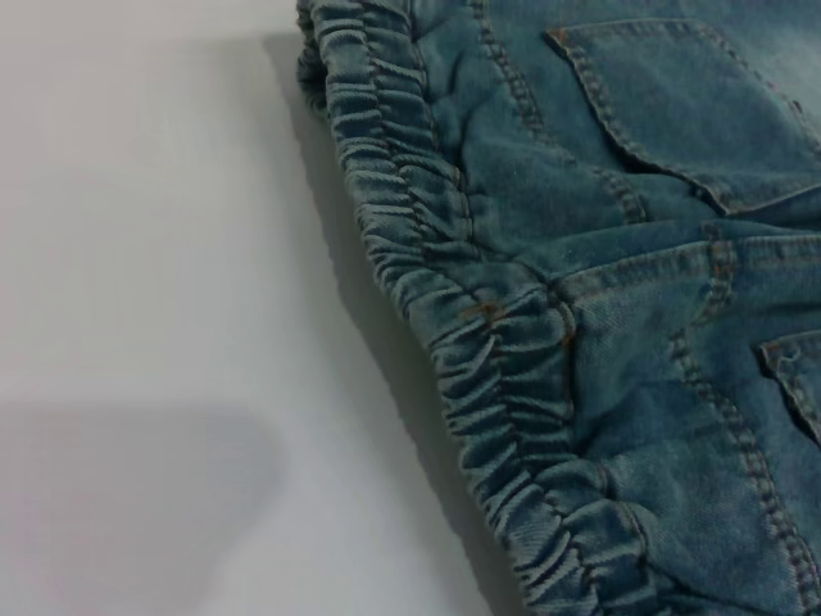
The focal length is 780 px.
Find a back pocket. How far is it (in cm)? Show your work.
Position in the image: (676, 99)
Edge pixels: (592, 25), (789, 197)
Size in the image = sqrt((789 - 592)^2 + (197 - 25)^2) = 262 px
Physical size: about 12.3 cm
Distance from the camera = focal length * physical size / size in the image = 780 * 12.3 / 262 = 36.6 cm
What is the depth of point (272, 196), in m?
0.288
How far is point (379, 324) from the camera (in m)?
0.278
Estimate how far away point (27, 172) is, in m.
0.259
